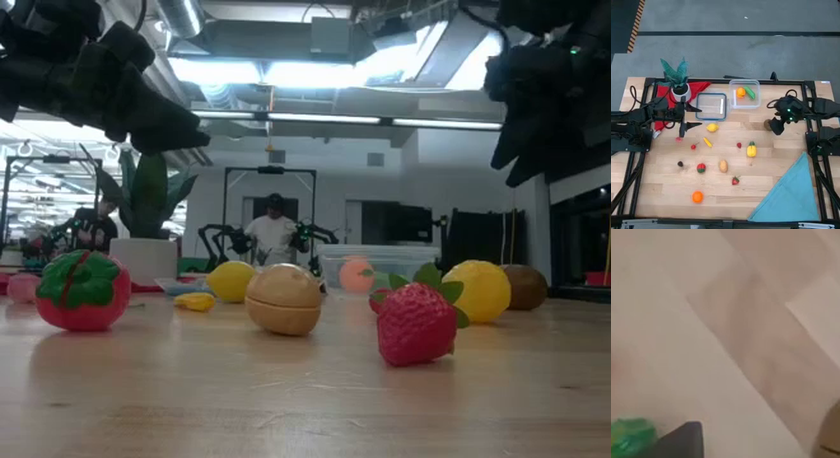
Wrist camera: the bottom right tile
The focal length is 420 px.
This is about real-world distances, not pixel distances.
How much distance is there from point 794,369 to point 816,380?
0.015 metres

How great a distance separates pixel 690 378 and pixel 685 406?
0.018 m

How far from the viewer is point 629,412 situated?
0.901 ft

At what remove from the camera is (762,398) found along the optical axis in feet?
0.822

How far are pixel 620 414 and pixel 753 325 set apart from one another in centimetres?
10.4

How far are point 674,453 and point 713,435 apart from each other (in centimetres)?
17.3

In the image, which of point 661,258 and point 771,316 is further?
point 661,258

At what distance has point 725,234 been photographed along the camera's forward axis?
29.1cm

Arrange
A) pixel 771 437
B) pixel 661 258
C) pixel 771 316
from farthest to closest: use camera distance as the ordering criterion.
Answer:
pixel 661 258 > pixel 771 316 > pixel 771 437

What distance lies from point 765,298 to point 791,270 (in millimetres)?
25

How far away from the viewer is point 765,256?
27.7 cm

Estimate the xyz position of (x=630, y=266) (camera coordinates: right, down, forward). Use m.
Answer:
(-0.065, -0.053, 0.307)

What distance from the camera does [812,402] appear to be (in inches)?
9.48

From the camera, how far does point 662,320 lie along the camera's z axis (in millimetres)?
287

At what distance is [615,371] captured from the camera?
286 millimetres

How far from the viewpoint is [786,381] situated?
249 mm

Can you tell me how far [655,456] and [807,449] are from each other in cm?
17.0

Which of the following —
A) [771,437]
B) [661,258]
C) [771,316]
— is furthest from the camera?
[661,258]

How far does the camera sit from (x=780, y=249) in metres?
0.275

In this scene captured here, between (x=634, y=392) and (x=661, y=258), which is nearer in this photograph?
(x=634, y=392)

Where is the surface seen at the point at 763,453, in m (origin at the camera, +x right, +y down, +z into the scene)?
(0.023, 0.065, 0.241)

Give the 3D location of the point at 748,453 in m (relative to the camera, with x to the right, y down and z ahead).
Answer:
(0.014, 0.065, 0.244)
